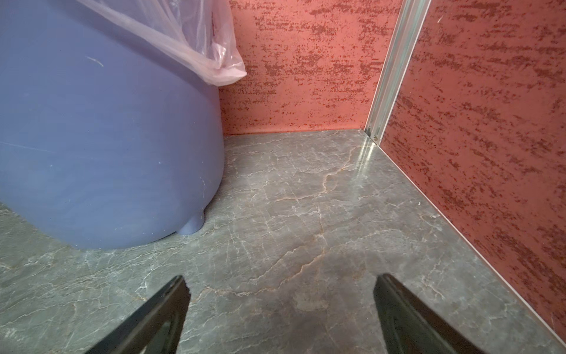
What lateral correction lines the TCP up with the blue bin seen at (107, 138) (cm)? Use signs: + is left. 11.6
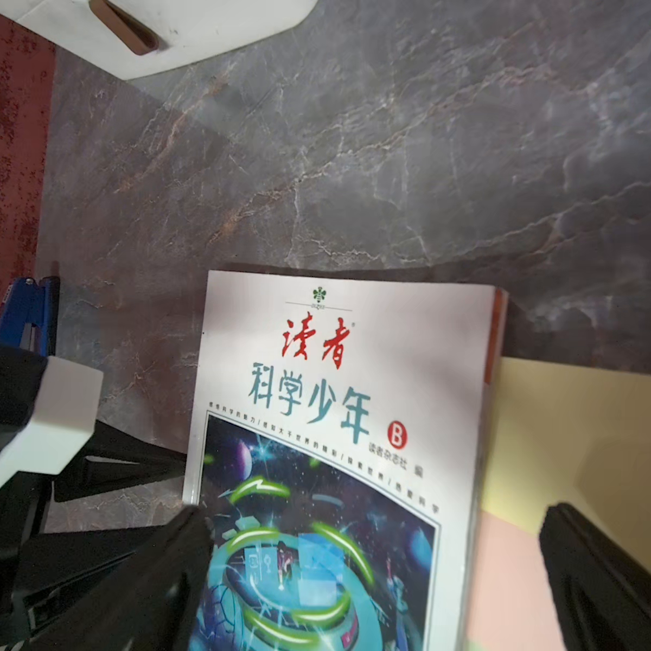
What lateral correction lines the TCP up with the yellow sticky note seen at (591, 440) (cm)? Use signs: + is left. -7.4
